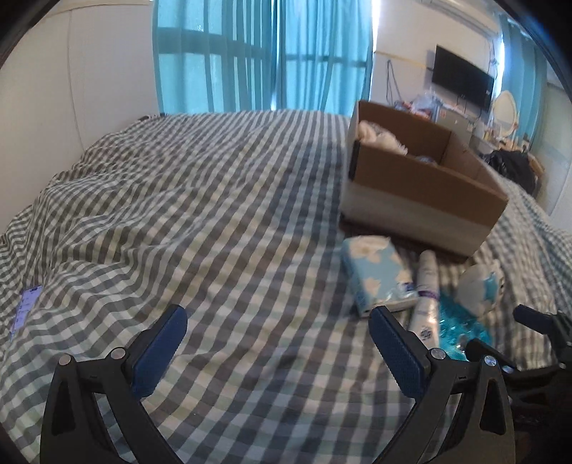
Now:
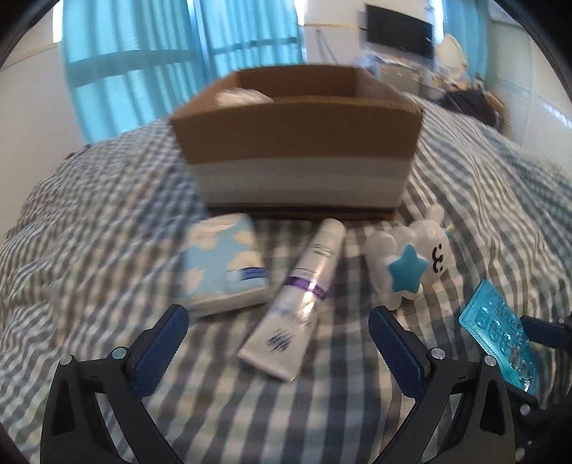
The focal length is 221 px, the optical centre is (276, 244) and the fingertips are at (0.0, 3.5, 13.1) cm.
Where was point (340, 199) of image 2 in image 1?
[441, 242]
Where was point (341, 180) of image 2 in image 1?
[448, 231]
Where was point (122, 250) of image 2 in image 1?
[256, 236]
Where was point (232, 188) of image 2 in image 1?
[378, 214]
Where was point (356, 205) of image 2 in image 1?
[448, 248]
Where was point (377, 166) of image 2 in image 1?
[472, 228]
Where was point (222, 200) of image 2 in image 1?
[367, 220]
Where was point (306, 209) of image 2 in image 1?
[413, 242]
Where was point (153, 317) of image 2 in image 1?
[300, 306]
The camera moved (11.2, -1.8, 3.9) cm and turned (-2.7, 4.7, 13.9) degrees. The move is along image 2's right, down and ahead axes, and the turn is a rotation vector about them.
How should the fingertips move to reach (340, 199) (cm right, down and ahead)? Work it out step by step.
Match in image 1: (441, 242)
Lens distortion: too large to triangulate
Depth ≈ 17.1 cm
Right of the camera ≈ 5.1 cm
Down from the camera ≈ -3.6 cm
Offset = (right, down, depth) - fingertips = (5.1, -3.6, 17.1) - (0.0, 3.5, 13.1) = (5.1, -7.1, 4.0) cm
Between the fingers? no
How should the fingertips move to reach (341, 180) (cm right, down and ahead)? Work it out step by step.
Match in image 1: (448, 231)
Lens distortion: too large to triangulate
Depth ≈ 15.6 cm
Right of the camera ≈ 4.8 cm
Down from the camera ≈ -4.8 cm
Offset = (right, down, depth) - fingertips = (4.8, -4.8, 15.6) - (0.0, 3.5, 13.1) = (4.8, -8.3, 2.5) cm
Between the fingers? no
